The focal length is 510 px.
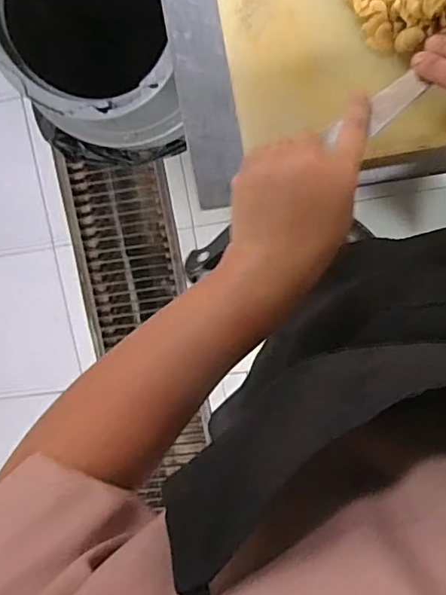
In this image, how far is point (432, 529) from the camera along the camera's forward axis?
0.18 m

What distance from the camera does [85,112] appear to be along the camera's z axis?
798mm

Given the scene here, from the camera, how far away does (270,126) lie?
16.33 inches

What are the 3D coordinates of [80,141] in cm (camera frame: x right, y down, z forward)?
(-23.7, -28.3, 96.7)

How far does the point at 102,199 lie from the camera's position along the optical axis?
163.4 cm

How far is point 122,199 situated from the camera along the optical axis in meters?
1.67

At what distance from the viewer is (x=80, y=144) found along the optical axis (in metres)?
0.98

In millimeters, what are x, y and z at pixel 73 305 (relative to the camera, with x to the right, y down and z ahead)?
(-403, 11, 1611)

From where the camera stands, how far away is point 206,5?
43.6cm

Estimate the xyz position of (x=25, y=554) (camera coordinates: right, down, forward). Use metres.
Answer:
(-0.085, 0.116, 0.269)

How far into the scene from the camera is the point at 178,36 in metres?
0.45

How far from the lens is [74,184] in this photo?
5.155 feet
